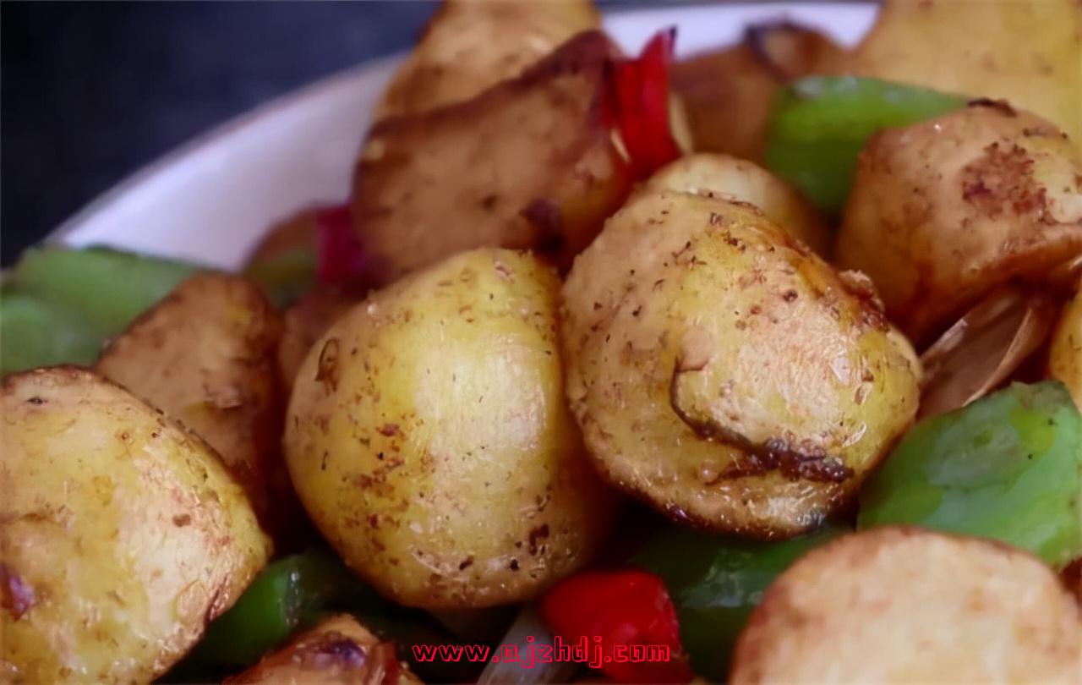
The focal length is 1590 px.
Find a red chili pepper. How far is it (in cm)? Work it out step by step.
Position in the image: (644, 105)
Edges: (642, 178), (655, 34)
Apparent span = √((655 − 642)² + (178 − 34)²) = 145 px
True span ≈ 1.8 cm
Distance from the camera = focal length × true span ÷ apparent span = 1590 × 1.8 ÷ 145 = 19.7 cm
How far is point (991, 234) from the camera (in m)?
0.169
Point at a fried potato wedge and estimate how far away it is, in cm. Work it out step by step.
Position in the image: (729, 368)
Edges: (587, 251), (862, 475)
Apparent span = √((862 − 587)² + (475 − 251)²) = 355 px
True span ≈ 3.6 cm
Distance from the camera = focal length × true span ÷ apparent span = 1590 × 3.6 ÷ 355 = 16.1 cm
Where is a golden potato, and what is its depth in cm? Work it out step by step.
Position in the image: (447, 437)
Edges: (428, 271), (467, 606)
Apparent span = √((467 − 428)² + (606 − 271)²) = 337 px
True span ≈ 3.6 cm
Distance from the camera = focal length × true span ÷ apparent span = 1590 × 3.6 ÷ 337 = 17.0 cm
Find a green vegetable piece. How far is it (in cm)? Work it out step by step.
Position in the image: (719, 585)
Edges: (679, 616), (832, 525)
Apparent span = √((832 − 679)² + (616 − 525)²) = 178 px
True span ≈ 1.8 cm
Distance from the camera = focal length × true span ÷ apparent span = 1590 × 1.8 ÷ 178 = 16.1 cm
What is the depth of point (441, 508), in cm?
16.8
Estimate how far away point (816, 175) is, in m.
0.195
